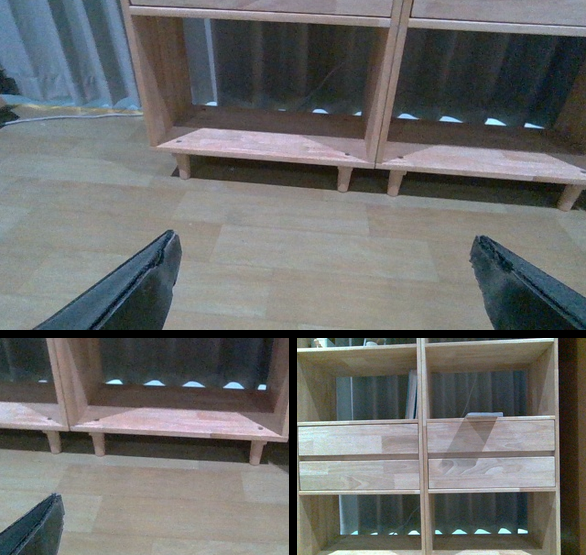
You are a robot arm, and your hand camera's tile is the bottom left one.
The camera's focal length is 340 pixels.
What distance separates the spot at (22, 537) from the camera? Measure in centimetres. 8 cm
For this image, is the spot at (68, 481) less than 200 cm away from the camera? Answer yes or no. yes
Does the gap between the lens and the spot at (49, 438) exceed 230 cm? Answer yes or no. no
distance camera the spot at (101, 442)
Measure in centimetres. 101 cm
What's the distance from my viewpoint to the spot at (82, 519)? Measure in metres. 0.83 m
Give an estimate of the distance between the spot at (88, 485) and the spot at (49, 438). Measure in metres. 0.21 m
